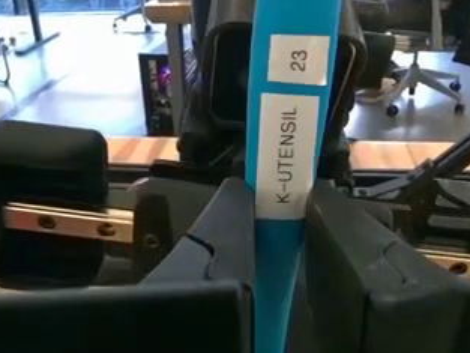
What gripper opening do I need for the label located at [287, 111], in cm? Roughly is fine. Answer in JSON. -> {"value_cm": 1}
